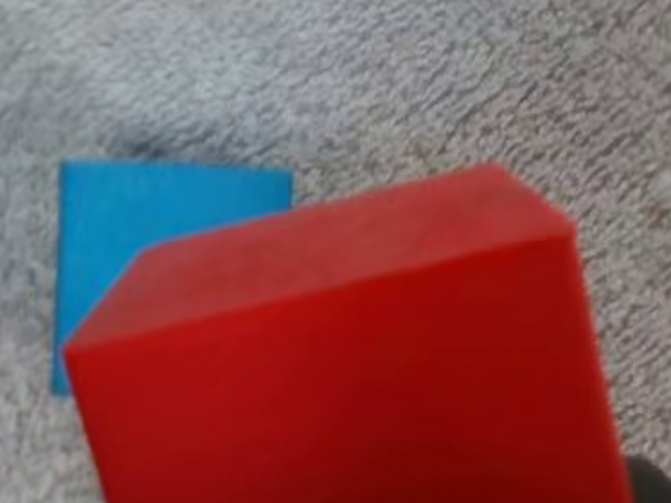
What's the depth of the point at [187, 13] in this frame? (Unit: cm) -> approx. 23.3 cm
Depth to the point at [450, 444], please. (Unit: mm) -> approx. 84 mm
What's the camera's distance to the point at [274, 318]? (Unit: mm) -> approx. 82 mm
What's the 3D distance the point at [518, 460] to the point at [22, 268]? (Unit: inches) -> approx. 6.5 in
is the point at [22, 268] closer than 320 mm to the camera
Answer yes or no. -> yes
